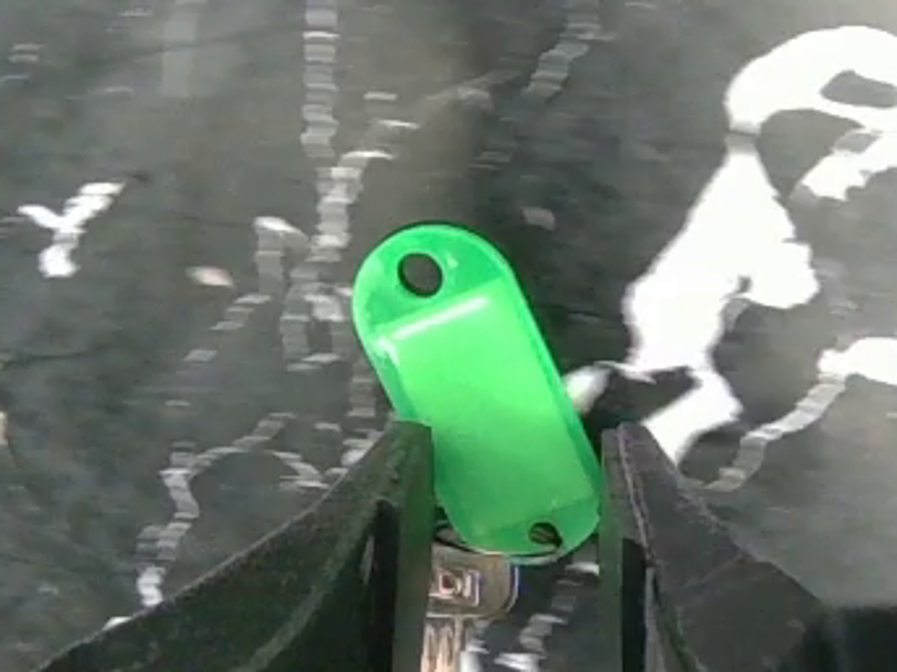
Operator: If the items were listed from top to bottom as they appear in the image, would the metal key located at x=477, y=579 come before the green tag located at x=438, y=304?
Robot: No
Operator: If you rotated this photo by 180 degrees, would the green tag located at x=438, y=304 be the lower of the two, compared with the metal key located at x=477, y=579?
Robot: Yes
